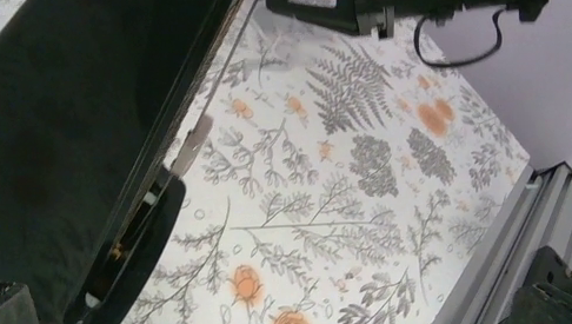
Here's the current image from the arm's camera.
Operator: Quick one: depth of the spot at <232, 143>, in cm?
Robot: 35.0
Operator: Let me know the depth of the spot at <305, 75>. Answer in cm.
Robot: 44.4
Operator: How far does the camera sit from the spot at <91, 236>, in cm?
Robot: 13.7
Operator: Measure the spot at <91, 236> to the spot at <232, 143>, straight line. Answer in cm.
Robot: 21.6
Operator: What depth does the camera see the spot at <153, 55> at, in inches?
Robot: 4.1
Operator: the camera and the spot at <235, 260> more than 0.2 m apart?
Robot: Yes
